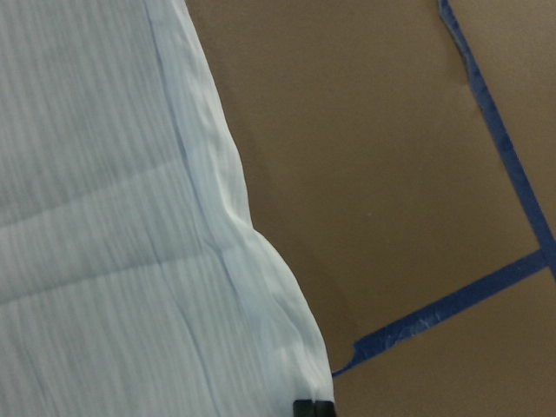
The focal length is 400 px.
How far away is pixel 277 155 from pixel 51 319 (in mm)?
119

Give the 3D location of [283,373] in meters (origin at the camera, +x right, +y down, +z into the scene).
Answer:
(0.002, 0.065, 0.157)

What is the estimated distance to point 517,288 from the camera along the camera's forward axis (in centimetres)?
20.5

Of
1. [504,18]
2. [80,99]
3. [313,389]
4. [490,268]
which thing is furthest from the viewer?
[504,18]

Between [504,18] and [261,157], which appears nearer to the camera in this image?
[261,157]

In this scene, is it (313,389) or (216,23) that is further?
(216,23)

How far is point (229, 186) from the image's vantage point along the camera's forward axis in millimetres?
181

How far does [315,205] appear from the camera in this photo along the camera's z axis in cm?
19.2

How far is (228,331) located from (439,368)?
0.337ft

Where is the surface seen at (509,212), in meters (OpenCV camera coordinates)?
(0.121, 0.003, 0.211)

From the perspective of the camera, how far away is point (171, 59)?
0.186 metres

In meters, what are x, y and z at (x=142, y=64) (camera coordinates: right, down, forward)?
(-0.063, -0.066, 0.185)

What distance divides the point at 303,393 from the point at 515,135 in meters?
0.174

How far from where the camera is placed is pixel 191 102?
184 mm

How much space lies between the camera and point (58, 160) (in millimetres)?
172

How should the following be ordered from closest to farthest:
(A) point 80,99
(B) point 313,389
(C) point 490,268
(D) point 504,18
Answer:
(B) point 313,389 < (A) point 80,99 < (C) point 490,268 < (D) point 504,18

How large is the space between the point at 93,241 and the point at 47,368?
0.053 m

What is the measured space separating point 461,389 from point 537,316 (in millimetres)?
56

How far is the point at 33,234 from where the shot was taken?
0.166 metres

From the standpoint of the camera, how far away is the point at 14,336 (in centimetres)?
15.9

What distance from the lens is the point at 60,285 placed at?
0.165 meters

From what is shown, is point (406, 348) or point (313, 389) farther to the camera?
point (406, 348)

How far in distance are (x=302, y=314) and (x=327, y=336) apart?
2.9cm
